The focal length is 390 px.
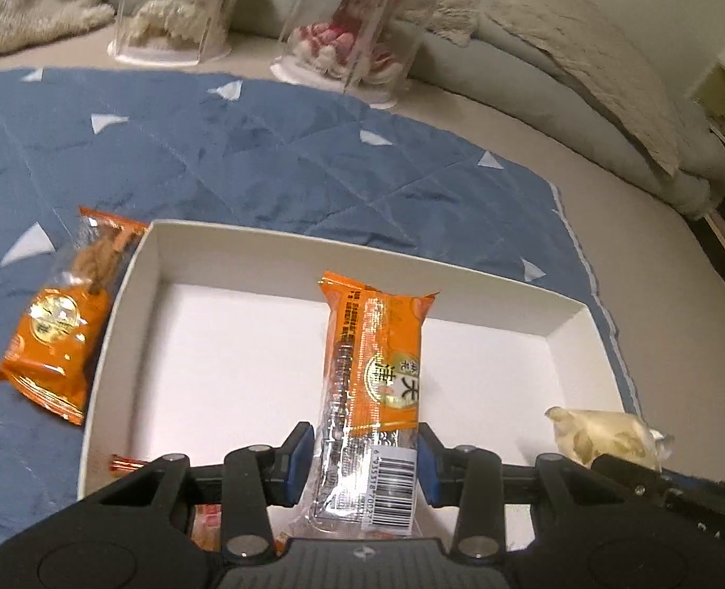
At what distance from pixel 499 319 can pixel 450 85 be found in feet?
2.007

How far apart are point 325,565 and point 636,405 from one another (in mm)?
424

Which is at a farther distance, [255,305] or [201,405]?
[255,305]

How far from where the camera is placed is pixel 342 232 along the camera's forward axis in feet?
0.996

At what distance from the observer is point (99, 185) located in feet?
0.811

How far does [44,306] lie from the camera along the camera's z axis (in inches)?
6.44

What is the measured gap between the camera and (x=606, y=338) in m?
0.378

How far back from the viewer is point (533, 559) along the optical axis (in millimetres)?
49

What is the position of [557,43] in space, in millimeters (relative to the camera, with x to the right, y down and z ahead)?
(424, -572, 659)

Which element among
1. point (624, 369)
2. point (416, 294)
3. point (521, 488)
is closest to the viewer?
point (521, 488)

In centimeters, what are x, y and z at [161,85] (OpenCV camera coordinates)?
(-21.9, -23.9, 34.9)

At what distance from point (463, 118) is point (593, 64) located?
43.2 centimetres

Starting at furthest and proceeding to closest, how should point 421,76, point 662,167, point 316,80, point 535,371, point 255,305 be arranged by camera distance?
point 662,167, point 421,76, point 316,80, point 535,371, point 255,305

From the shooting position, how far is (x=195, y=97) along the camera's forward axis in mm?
352

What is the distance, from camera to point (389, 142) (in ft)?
1.345

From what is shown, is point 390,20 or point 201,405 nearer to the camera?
point 201,405

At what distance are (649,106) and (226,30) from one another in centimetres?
100.3

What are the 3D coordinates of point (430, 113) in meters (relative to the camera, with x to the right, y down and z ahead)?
(0.111, -0.302, 0.594)

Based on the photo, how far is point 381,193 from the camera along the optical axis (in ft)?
1.157

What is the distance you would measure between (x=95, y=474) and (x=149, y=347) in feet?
0.297

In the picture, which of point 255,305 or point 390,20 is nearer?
point 255,305

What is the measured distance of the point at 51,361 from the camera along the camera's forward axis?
0.492 feet

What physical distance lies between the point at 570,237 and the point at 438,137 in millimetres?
215
